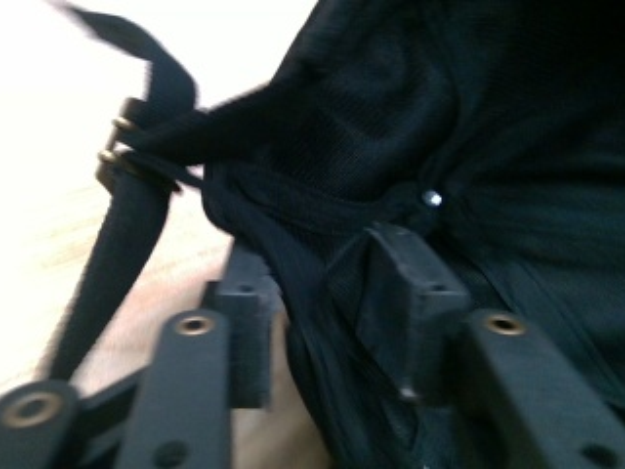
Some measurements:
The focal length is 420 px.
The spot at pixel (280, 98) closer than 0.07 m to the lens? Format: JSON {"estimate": false}
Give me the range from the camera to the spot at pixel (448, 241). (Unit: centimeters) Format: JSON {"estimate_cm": 17.0}
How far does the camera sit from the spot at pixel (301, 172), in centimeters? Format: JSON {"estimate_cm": 11.8}
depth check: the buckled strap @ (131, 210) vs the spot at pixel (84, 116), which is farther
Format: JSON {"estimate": "spot at pixel (84, 116)"}
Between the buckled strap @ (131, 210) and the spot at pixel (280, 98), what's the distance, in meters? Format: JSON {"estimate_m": 0.041}
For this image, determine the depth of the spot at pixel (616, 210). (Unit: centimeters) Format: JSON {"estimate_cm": 17.2}
